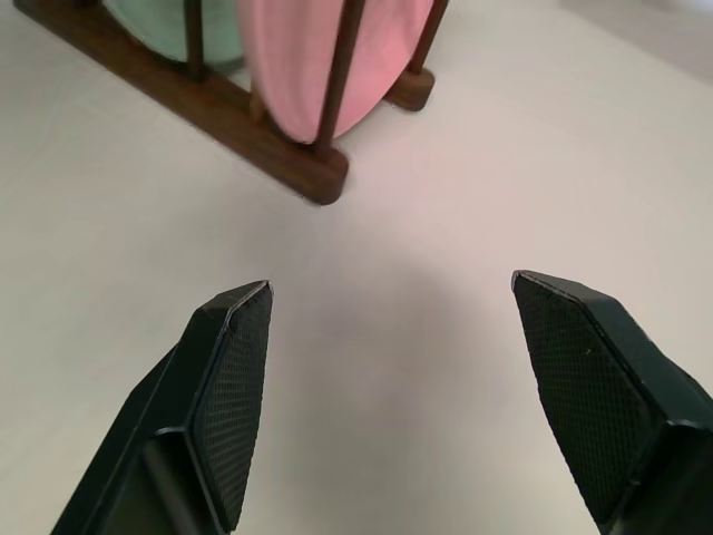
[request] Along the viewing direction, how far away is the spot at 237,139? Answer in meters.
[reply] It's roughly 0.204 meters from the lens.
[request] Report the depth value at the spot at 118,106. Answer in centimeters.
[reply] Its depth is about 21.9 centimeters.
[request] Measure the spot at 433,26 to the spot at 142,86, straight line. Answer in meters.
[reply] I get 0.159 meters.
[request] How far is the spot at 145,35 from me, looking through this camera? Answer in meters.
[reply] Close to 0.210 meters.
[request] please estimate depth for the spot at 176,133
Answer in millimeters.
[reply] Roughly 218 millimeters from the viewpoint.
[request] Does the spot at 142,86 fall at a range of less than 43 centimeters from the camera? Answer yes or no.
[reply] Yes
